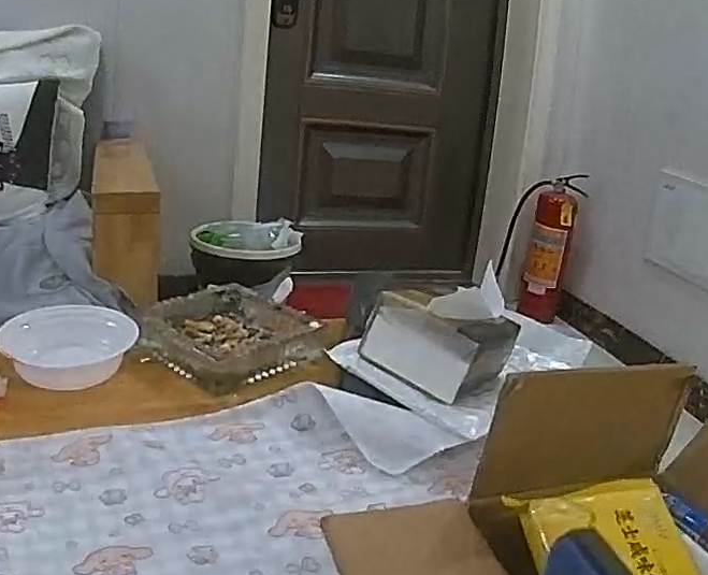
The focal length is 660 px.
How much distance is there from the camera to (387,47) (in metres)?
2.132

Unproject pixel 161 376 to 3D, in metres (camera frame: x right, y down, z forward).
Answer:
(-0.184, 0.085, 0.606)

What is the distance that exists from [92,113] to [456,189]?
1347mm

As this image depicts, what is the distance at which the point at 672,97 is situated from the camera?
5.708 ft

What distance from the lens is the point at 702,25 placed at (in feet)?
5.223

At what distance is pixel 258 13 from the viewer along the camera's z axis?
5.685 ft

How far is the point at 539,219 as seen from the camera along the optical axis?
2115 millimetres

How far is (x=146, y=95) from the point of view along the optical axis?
168.6cm

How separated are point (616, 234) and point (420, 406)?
1697 millimetres

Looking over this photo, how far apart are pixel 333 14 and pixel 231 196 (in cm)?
70.7

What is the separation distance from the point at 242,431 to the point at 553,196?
5.793 feet

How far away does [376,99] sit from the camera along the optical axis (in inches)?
85.98

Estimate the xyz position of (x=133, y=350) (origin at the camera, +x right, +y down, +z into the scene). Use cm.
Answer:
(-22.4, 6.4, 64.3)

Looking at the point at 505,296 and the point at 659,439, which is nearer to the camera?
the point at 659,439

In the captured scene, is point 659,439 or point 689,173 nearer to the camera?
point 659,439

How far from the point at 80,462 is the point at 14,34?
140.8 centimetres

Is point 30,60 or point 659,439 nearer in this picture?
point 659,439

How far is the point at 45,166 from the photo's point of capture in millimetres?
1442

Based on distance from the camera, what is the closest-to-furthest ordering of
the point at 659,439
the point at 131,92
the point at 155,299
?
the point at 659,439
the point at 155,299
the point at 131,92

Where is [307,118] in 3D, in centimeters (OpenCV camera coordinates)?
(-14.3, -55.6, 211.5)

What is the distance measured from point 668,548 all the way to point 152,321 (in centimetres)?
51.5

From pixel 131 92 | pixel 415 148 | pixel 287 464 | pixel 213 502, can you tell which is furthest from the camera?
pixel 415 148

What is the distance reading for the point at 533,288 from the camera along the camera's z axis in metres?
2.170
